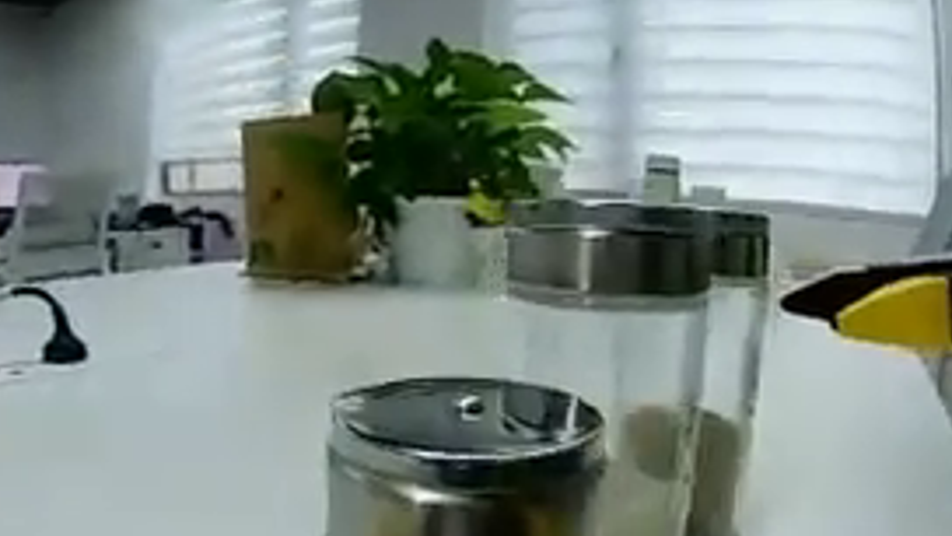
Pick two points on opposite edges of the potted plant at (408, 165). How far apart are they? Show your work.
True span ≈ 30.1 cm
Endpoints: (365, 226), (485, 58)
Apparent span = √((485 - 365)² + (226 - 58)²) = 206 px
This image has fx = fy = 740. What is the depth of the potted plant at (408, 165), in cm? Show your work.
Depth = focal length × true span / apparent span = 740 × 30.1 / 206 = 108.1 cm
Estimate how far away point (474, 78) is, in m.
1.015
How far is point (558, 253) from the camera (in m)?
0.178
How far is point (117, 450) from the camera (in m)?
0.334
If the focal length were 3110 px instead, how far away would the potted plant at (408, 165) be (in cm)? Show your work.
Depth = focal length × true span / apparent span = 3110 × 30.1 / 206 = 454.4 cm
